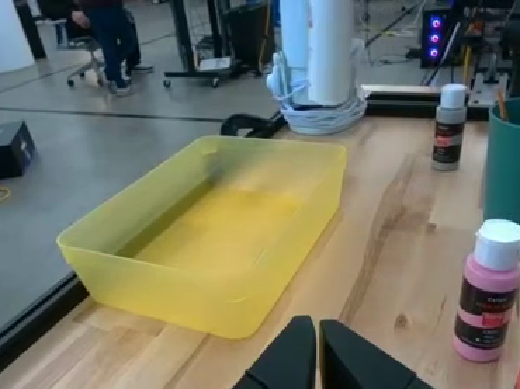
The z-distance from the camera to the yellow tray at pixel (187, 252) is 18 in.
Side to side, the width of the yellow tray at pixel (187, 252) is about 10 in.
